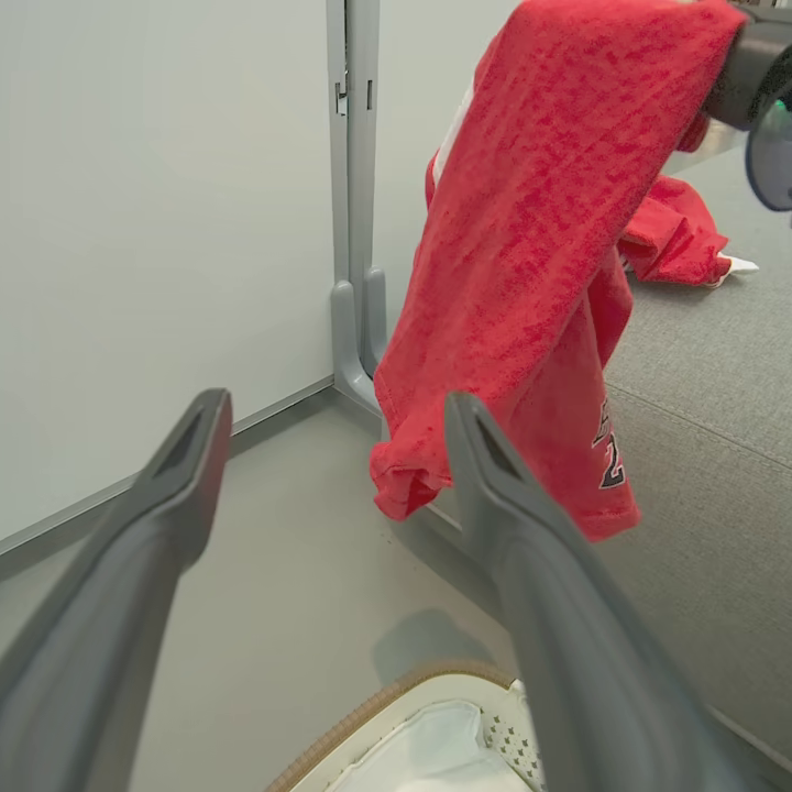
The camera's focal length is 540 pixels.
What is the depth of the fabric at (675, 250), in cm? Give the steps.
Real size ≈ 7.5 cm
Edges: (655, 281), (705, 206)
Size in the image = sqrt((705 - 655)^2 + (281 - 206)^2) = 90 px
Depth = focal length * real size / size in the image = 540 * 7.5 / 90 = 45.0 cm
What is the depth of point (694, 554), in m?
0.366
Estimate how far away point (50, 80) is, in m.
0.440
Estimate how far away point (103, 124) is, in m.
0.484
